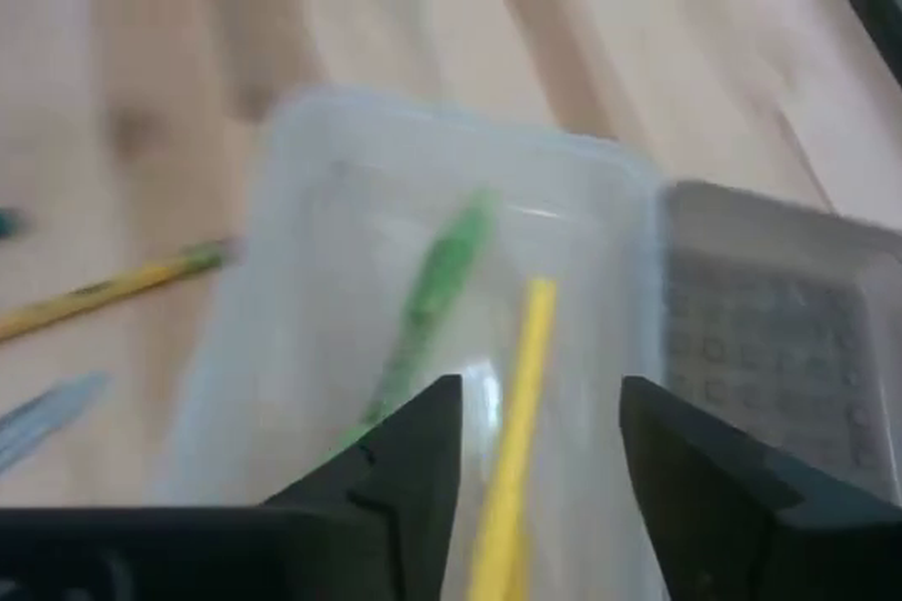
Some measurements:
Reading the picture downward from its upper edge, which comes last, the green pen near (x=431, y=274) or the yellow pencil near (x=513, y=416)?
=> The yellow pencil
If this image were a map with north pointing down, which of the green pen near (x=431, y=274) or the yellow pencil near (x=513, y=416) would lie further north?
=> The yellow pencil
